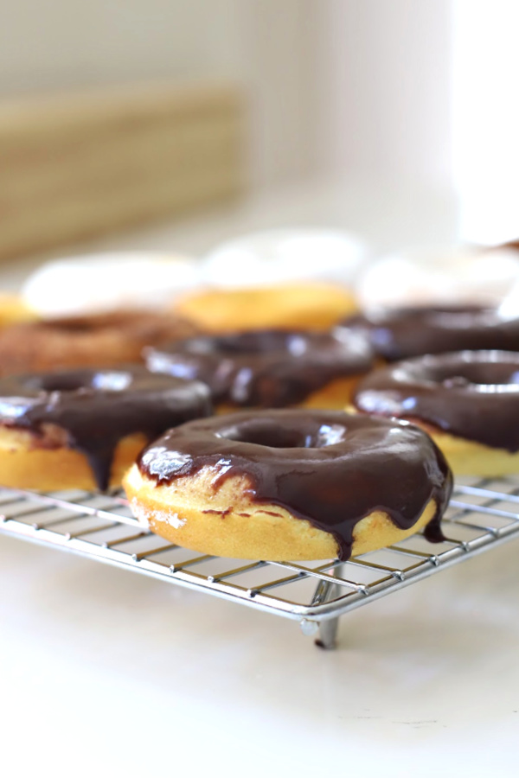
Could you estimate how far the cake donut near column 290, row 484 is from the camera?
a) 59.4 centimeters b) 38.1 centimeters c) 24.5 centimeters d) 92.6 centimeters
b)

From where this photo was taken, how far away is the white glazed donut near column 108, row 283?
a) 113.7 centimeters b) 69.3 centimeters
b)

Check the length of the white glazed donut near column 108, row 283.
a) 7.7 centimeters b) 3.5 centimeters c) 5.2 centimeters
a)

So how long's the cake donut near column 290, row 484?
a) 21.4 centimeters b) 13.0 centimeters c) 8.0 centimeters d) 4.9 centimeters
c)

